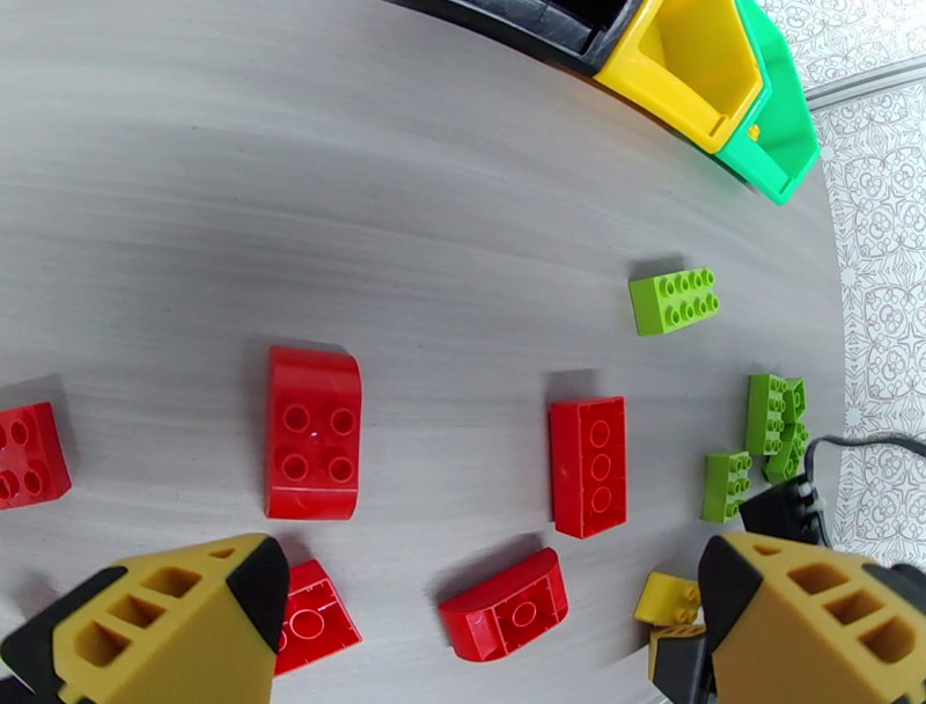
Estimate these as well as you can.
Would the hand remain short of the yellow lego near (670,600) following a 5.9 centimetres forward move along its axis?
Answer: yes
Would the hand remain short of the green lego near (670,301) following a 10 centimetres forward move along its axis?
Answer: yes
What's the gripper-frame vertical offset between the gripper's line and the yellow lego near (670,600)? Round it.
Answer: Jog 18 centimetres down.
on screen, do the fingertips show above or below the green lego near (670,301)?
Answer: In the camera image, the fingertips are below the green lego near (670,301).
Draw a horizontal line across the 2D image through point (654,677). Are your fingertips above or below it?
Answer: In the 2D image, the fingertips are above point (654,677).
